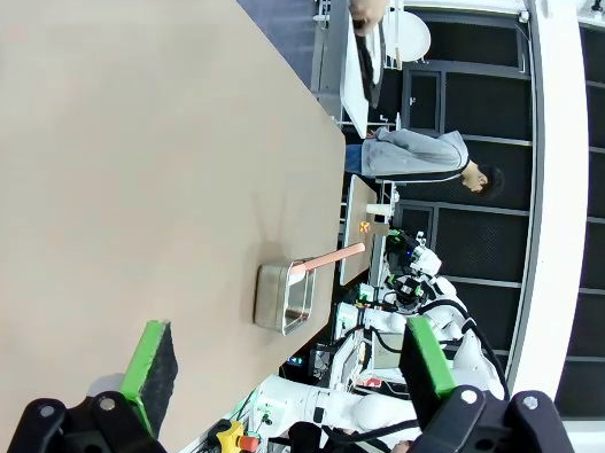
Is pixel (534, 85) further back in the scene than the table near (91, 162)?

yes

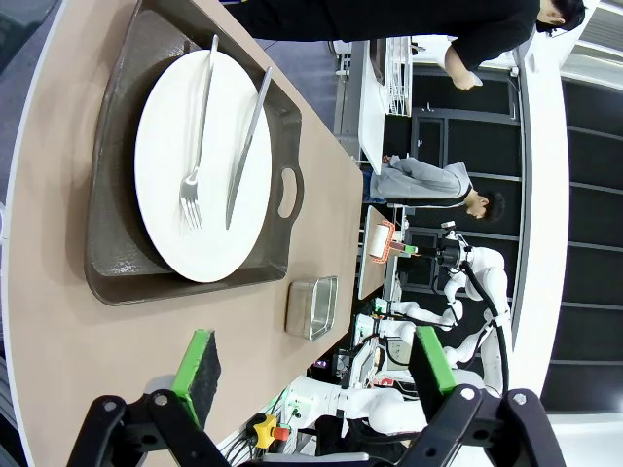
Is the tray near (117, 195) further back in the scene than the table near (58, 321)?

yes

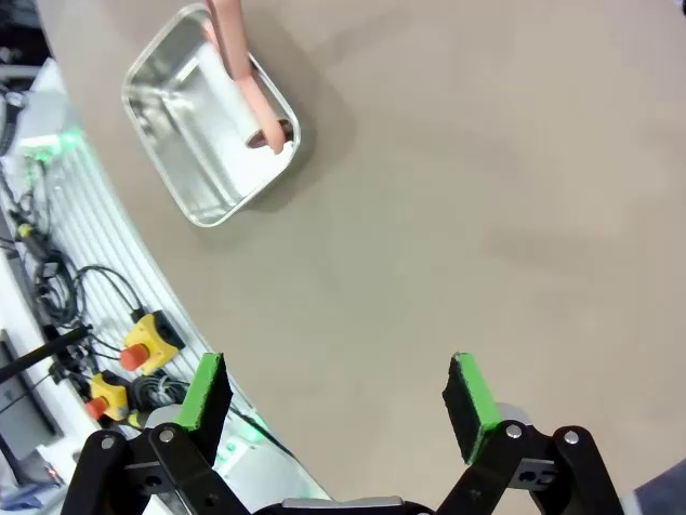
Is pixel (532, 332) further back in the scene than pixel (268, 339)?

no

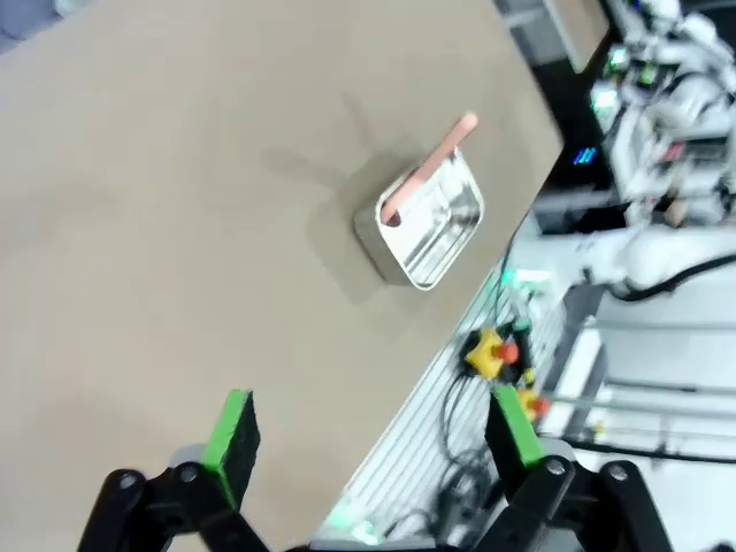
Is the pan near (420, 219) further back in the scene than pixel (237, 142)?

yes

